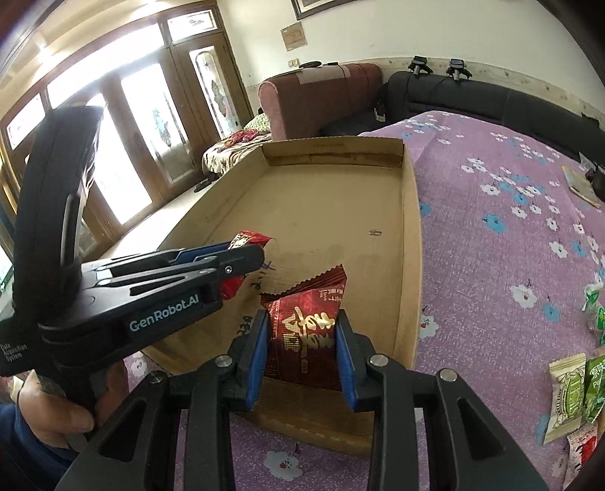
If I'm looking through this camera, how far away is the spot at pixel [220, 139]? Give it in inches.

I'd say 107.0 inches.

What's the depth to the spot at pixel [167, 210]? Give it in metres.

Roughly 2.395 metres.

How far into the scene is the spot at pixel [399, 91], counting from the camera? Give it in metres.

Roughly 1.138 metres.

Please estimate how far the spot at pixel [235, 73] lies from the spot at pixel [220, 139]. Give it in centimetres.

Roughly 101.1 centimetres in a straight line.

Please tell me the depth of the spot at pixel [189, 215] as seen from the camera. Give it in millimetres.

I'd say 223 millimetres.

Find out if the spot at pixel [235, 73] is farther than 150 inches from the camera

Nope

